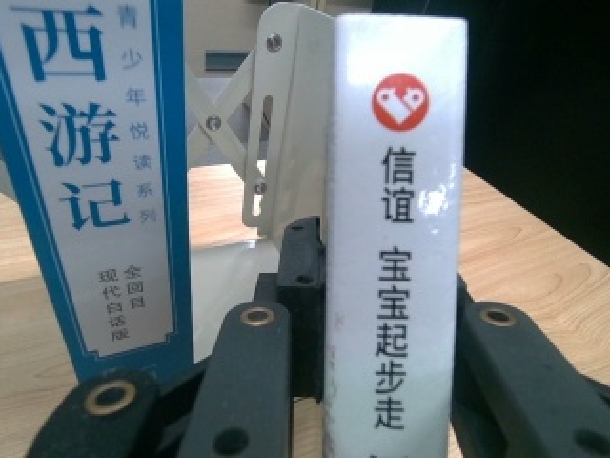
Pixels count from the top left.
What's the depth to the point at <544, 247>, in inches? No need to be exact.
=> I'd estimate 15 in.
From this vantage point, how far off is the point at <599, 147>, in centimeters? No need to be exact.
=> About 61 cm.
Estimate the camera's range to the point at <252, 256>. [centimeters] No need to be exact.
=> 31 cm from the camera.
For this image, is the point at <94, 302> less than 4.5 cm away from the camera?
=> Nope
